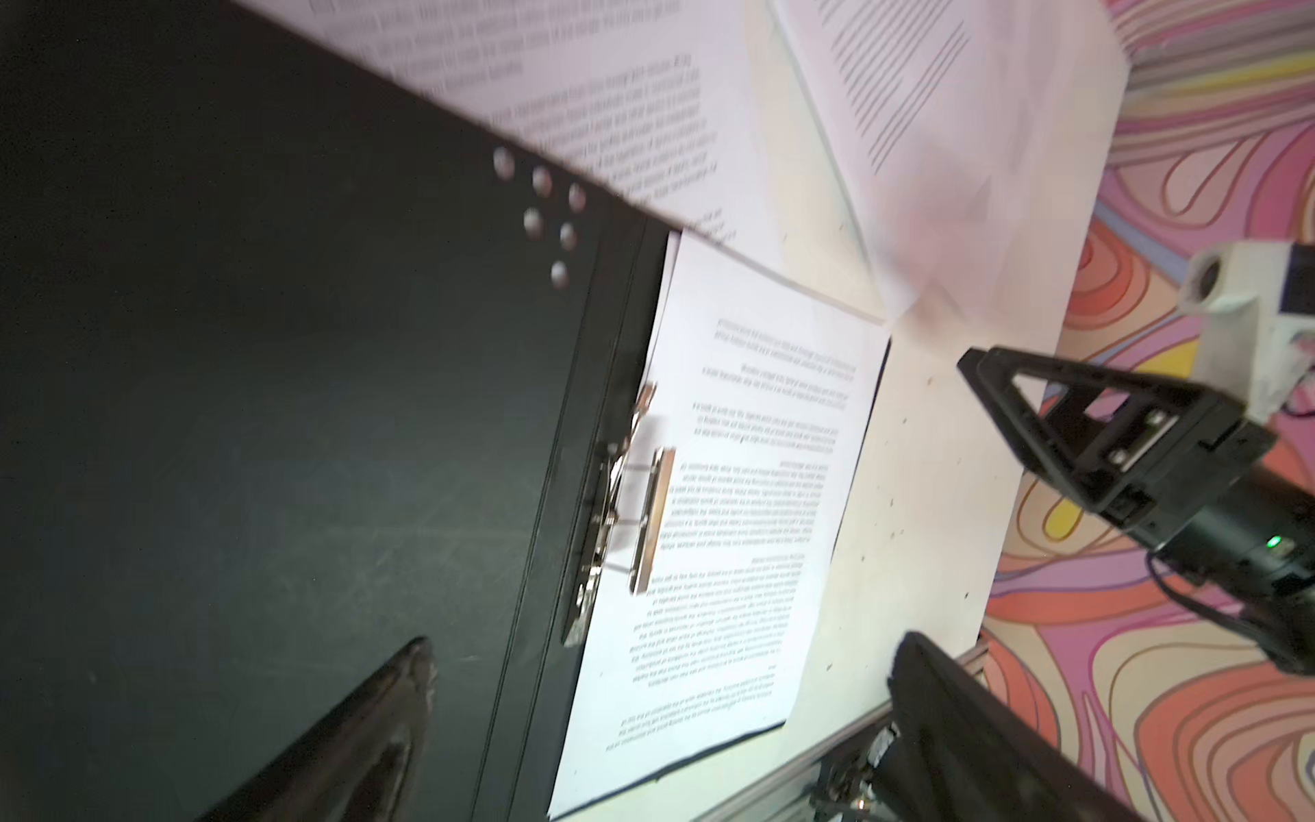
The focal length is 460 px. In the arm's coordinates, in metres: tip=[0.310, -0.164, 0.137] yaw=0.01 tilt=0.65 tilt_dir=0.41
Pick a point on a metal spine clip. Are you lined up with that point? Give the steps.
Metal spine clip: at (614, 466)
Spot straight below the gripper: (482, 473)
Gap right in the picture: about 0.063 m
Gap up in the picture: about -0.010 m
Picture right, in the arm's axes = (cos(yaw), sin(yaw)) = (cos(0.01), sin(0.01)) = (1.000, 0.010)
Picture up, in the arm's axes = (-sin(yaw), cos(yaw)) = (-0.010, 1.000)
Move = gap right * picture right + gap up * picture up = 0.063 * (1.000, 0.010) + (-0.010) * (-0.010, 1.000) = (0.063, -0.009) m
Goal = tip + move = (0.310, -0.164) + (0.063, -0.009) = (0.373, -0.173) m
Length of the move = sqrt(0.063^2 + (-0.009)^2) = 0.064 m
Lined up (within 0.02 m)? 0.064 >= 0.02, so no
